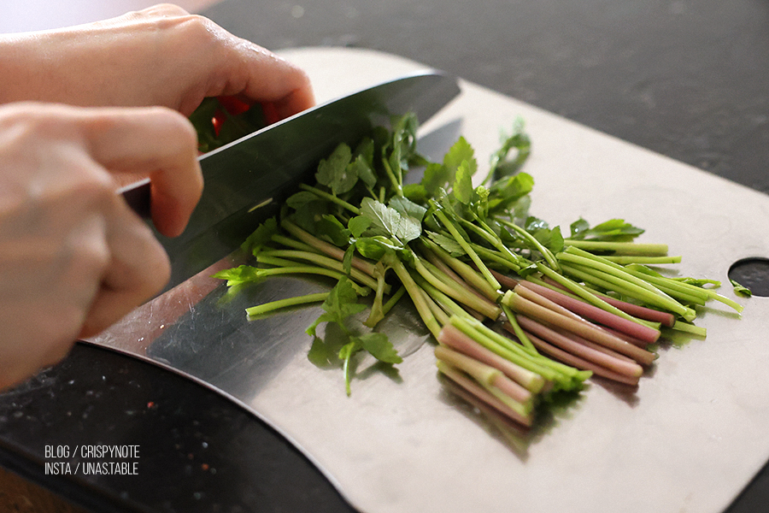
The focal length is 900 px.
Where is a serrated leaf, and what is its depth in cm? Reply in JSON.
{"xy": [390, 221], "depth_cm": 38.6}
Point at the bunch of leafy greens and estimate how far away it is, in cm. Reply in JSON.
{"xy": [460, 264], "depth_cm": 38.9}
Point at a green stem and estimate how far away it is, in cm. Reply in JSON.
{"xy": [325, 263], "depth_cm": 40.2}
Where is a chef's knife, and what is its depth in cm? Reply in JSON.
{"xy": [282, 166], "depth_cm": 41.6}
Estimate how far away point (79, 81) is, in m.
0.403
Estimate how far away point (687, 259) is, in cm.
41.0
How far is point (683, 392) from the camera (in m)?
0.354
